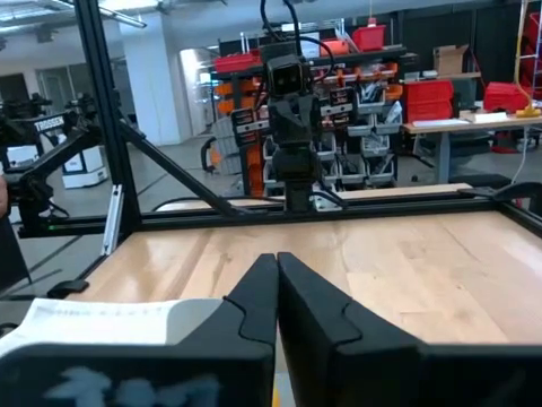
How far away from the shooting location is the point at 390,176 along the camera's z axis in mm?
2404

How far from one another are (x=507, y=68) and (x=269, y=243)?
413.9 centimetres

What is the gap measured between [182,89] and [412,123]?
3.725m

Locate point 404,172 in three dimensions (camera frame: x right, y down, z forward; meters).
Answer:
(1.199, -0.280, 3.429)

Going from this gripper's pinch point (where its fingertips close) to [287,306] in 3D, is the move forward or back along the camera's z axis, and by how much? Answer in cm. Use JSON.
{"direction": "back", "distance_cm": 2.6}

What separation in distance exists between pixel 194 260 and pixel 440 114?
2.242 metres

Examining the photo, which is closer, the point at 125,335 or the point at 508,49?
the point at 125,335

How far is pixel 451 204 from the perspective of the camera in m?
0.718

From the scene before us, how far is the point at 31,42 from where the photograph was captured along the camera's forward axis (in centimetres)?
442.0

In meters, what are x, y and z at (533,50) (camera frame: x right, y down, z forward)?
(2.392, -1.402, 3.571)

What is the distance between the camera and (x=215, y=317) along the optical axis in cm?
6.5

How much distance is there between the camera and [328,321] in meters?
0.065

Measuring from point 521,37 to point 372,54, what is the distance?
2260 mm

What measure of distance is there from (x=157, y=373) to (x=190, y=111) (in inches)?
217.88

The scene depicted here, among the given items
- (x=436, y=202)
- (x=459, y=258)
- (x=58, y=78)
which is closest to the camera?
(x=459, y=258)

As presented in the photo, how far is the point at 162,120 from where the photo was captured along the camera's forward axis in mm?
5122

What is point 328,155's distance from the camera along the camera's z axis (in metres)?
2.361

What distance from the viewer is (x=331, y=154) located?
235.6cm

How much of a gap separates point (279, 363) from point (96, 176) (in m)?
4.240

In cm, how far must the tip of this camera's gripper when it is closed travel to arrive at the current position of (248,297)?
3.7

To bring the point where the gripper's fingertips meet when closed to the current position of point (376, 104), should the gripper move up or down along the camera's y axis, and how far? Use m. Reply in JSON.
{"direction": "up", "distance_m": 0.595}

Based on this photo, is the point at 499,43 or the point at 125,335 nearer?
the point at 125,335

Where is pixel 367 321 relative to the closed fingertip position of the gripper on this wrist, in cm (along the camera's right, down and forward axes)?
(1.6, 0.1, -4.4)

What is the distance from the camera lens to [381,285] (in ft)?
1.639

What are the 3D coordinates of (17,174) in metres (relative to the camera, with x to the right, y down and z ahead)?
(-0.531, -0.061, 0.719)

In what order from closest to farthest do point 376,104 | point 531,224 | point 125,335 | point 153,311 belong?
point 125,335 → point 153,311 → point 531,224 → point 376,104

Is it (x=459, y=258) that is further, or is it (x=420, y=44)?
(x=420, y=44)
